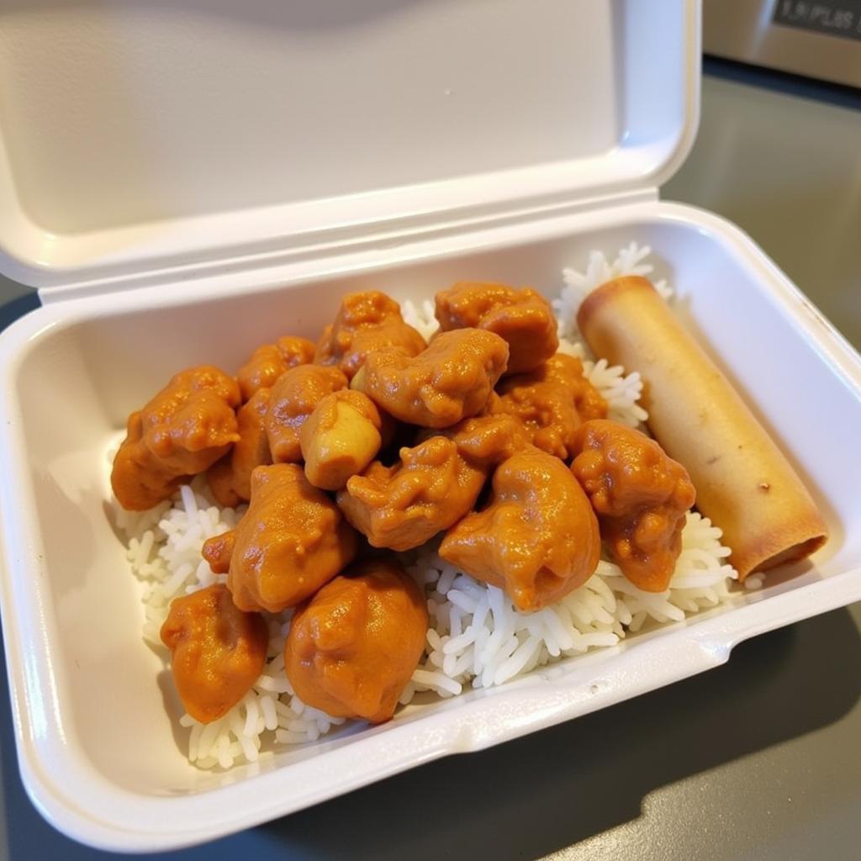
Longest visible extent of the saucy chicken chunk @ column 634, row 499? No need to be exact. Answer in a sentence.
The span of the saucy chicken chunk @ column 634, row 499 along its longest direction is 4 cm.
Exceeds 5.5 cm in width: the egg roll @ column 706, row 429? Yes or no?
no
